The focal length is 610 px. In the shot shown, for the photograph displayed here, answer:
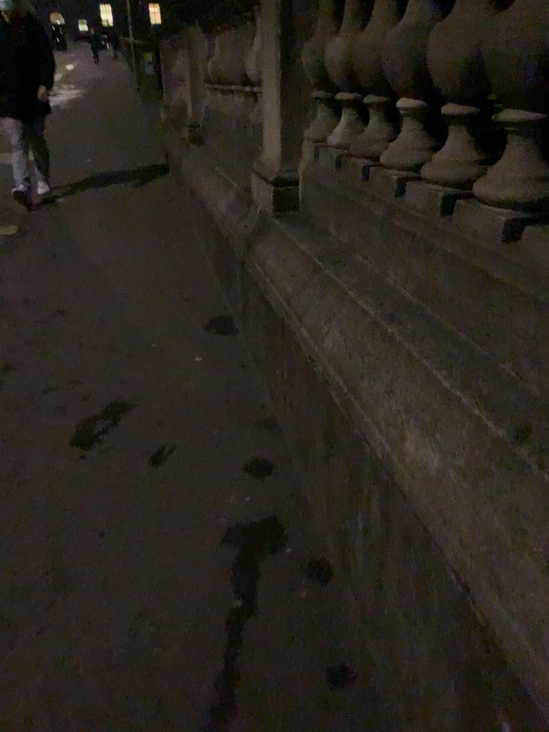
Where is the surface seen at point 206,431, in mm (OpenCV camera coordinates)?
(-250, 274, 2252)

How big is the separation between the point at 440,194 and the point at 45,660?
4.75ft

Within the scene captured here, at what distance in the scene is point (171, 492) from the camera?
77.8 inches

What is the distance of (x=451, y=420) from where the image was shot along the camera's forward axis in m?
1.06

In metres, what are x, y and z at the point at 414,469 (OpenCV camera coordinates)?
(0.25, 0.20, 1.07)

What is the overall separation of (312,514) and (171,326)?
1.56 meters

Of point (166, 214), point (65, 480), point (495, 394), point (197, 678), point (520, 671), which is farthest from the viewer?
point (166, 214)

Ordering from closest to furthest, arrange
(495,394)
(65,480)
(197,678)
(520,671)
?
1. (520,671)
2. (495,394)
3. (197,678)
4. (65,480)

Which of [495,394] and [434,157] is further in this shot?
[434,157]

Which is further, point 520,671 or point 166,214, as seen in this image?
point 166,214

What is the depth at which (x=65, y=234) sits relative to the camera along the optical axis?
4.55 metres

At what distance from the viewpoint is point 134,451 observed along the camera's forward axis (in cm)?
216

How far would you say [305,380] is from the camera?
171 centimetres

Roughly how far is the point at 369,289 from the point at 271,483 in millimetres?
752

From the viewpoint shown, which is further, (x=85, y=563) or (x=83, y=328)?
(x=83, y=328)

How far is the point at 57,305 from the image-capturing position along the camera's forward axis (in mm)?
3377

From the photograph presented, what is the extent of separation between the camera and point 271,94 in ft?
7.72

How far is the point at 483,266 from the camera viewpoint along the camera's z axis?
1.17 metres

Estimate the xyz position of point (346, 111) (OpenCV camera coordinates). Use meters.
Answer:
(0.25, -0.83, 2.05)

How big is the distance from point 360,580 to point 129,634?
1.95ft

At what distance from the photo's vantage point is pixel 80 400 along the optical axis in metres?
2.48

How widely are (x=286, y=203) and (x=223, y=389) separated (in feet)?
2.60

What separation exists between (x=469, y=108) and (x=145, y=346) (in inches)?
75.9
